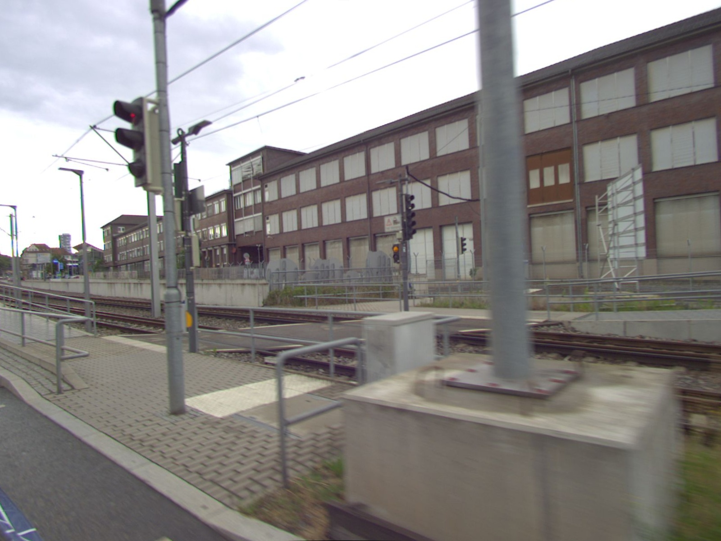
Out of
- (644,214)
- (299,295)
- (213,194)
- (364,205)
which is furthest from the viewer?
(213,194)

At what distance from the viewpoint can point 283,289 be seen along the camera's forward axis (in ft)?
64.9

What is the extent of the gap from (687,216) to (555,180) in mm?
8512

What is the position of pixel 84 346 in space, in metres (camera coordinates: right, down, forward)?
(-6.04, 1.62, 9.66)

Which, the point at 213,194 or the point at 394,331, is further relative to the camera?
the point at 213,194

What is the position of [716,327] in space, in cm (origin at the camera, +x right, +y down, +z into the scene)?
(734, 114, 953)

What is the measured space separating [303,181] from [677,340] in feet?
159

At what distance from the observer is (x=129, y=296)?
32.0 metres

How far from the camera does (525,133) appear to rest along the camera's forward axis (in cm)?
242

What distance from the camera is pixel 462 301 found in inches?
650

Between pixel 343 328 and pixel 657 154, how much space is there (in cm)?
2799

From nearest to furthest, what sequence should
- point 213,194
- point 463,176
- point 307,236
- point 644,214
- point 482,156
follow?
point 482,156 → point 644,214 → point 463,176 → point 307,236 → point 213,194

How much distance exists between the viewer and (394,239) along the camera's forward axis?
45.0 metres

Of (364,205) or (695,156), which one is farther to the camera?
(364,205)

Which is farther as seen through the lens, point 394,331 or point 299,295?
point 299,295

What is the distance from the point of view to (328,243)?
52152mm

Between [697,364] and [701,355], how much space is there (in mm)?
149

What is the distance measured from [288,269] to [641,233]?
14219mm

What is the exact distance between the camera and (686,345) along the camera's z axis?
343 inches

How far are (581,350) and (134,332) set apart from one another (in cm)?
1166

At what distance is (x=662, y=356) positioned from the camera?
7.76m

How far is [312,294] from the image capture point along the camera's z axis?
63.5ft

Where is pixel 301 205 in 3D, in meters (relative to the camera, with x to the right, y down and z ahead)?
(-7.31, -7.75, 55.07)
